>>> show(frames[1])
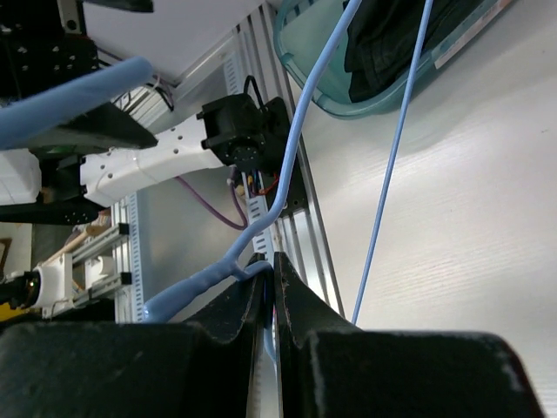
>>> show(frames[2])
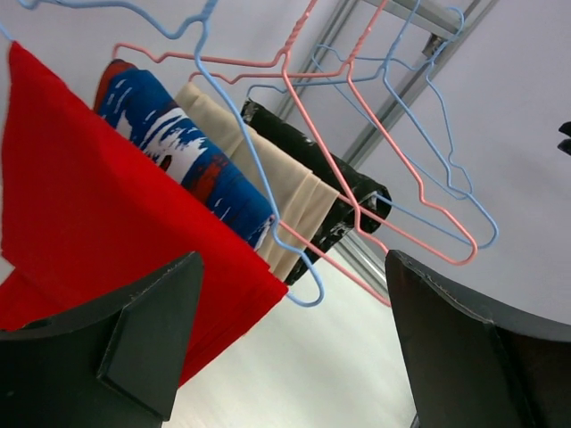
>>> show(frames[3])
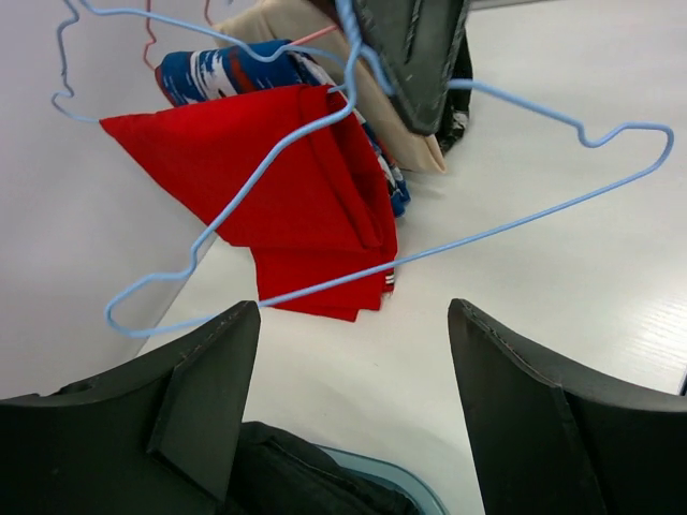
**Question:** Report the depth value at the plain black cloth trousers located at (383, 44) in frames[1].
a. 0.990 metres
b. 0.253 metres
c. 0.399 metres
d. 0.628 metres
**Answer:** c. 0.399 metres

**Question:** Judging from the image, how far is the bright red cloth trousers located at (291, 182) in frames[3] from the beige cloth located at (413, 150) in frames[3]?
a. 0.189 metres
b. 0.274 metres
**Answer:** a. 0.189 metres

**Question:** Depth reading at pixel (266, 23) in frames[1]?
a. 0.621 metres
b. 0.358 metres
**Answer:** a. 0.621 metres

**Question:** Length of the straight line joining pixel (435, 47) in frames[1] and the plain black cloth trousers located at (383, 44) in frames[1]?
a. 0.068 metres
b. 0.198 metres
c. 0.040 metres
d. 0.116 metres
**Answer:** a. 0.068 metres

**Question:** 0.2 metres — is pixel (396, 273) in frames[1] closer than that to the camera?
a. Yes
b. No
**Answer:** b. No

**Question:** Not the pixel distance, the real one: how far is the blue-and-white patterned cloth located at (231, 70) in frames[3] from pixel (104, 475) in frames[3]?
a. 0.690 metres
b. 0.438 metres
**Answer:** b. 0.438 metres

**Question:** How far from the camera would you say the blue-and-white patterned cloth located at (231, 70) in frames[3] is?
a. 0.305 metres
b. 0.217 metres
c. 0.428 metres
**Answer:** c. 0.428 metres

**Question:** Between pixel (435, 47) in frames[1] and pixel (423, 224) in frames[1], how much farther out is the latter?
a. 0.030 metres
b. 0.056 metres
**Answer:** b. 0.056 metres

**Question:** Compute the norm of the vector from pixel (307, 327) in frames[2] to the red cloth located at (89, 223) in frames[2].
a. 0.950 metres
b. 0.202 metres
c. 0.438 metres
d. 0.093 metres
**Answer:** c. 0.438 metres

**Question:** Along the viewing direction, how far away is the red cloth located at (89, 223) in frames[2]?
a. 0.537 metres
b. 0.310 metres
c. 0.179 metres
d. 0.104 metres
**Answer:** b. 0.310 metres

